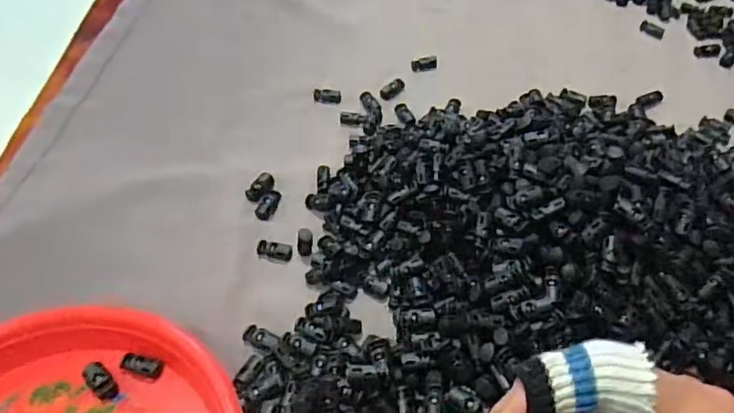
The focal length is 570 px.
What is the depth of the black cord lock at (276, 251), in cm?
45.8
